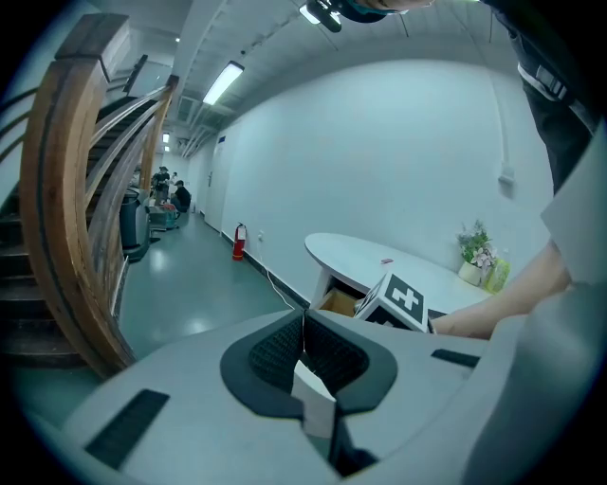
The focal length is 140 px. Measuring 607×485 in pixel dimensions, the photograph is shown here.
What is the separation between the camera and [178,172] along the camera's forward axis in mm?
3474

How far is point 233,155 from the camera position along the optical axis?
2.100 m

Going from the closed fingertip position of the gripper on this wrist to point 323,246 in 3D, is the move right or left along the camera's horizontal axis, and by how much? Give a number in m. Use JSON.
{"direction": "right", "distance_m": 0.058}

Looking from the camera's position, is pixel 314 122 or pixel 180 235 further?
pixel 180 235

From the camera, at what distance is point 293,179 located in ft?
4.109

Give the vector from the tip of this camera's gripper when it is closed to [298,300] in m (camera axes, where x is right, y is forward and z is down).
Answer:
(-0.049, 1.170, 0.524)

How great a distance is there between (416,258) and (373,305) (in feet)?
2.350

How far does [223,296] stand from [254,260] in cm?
64.4

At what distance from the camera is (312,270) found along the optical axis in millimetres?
1168

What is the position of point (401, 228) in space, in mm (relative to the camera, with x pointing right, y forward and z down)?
(564, 725, -59)

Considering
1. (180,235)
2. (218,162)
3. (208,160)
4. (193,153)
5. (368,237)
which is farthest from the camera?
(193,153)

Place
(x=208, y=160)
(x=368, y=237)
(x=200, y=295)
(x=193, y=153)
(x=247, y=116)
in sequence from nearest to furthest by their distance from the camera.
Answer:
(x=368, y=237), (x=200, y=295), (x=247, y=116), (x=208, y=160), (x=193, y=153)

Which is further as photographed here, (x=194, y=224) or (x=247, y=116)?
(x=194, y=224)

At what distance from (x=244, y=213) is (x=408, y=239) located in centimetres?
184.5

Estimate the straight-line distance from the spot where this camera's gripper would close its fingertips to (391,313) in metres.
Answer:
0.087

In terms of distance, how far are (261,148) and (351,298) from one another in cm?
189.2

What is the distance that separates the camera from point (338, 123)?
0.925 m

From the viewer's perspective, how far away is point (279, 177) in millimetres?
1380

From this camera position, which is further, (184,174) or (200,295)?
(184,174)

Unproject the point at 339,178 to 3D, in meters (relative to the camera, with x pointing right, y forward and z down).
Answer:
(0.259, 0.964, -0.433)

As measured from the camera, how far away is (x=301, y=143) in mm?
1175

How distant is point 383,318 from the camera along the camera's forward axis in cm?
12.8

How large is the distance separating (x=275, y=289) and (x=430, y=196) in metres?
1.486

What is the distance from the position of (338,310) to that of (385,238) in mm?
557

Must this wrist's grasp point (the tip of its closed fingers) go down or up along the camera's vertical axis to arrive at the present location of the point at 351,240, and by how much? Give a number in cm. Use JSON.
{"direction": "up", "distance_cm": 4.9}

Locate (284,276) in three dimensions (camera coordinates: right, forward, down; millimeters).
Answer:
(-186, 1400, 370)

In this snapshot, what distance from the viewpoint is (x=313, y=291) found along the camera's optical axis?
1166 mm
